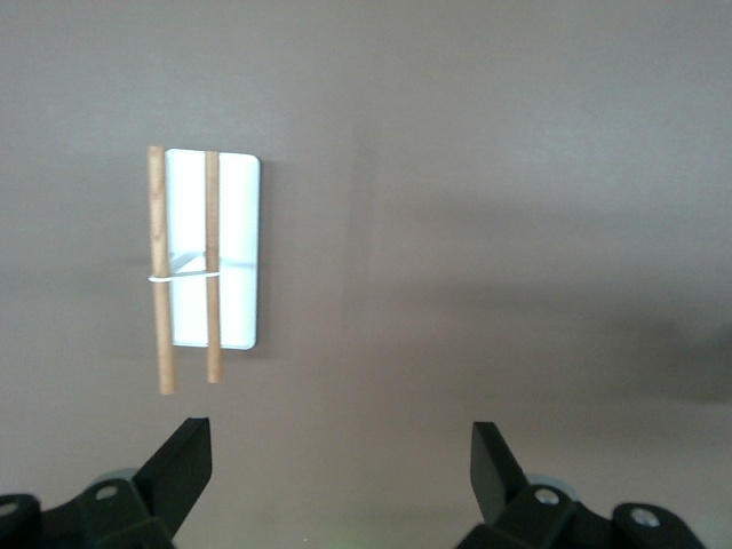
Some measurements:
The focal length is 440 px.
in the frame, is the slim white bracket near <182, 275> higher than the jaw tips Yes
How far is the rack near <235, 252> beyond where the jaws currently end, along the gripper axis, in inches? About 14.9 in
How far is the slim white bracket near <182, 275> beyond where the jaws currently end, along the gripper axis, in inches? About 10.4 in
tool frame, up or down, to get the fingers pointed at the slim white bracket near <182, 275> Up
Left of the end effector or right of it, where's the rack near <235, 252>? Left
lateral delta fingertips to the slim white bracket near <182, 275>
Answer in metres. Left 0.170 m
